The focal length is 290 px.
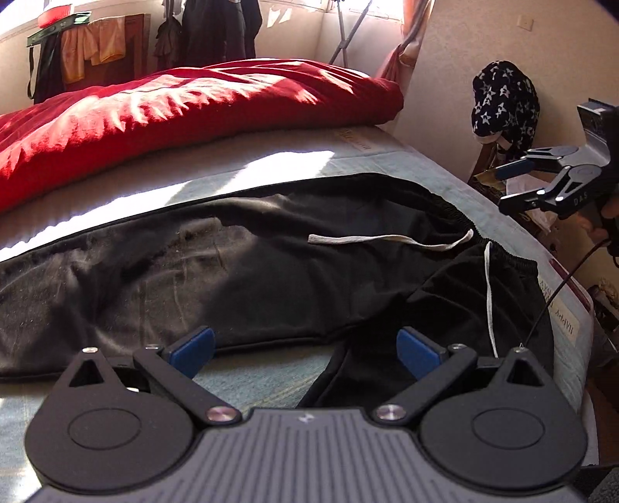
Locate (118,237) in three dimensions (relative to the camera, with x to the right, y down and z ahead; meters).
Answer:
(-0.222, -0.027, 0.287)

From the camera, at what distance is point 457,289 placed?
0.993 feet

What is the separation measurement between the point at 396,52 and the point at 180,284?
1967 mm

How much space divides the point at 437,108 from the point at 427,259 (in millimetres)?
1530

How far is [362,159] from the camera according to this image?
1.840ft

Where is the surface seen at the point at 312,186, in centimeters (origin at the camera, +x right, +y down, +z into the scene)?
(0.7, -10.7, 41.0)

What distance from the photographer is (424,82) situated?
1.412 m

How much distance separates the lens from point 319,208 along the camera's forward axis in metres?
0.382

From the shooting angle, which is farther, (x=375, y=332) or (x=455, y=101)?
(x=455, y=101)

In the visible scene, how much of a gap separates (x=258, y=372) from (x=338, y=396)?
0.220 ft

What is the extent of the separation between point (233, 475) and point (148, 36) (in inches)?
75.84

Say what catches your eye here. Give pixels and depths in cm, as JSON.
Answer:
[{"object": "white drawstring", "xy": [352, 240], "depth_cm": 34.0}, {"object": "elastic waistband", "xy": [503, 255], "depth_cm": 37.2}, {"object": "star-patterned garment", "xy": [503, 105], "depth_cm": 78.4}]

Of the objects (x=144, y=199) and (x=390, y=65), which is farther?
(x=390, y=65)

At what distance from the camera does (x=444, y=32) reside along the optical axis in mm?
1144

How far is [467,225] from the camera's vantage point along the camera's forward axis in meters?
0.413

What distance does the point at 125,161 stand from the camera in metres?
0.410

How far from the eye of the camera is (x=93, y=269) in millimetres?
250
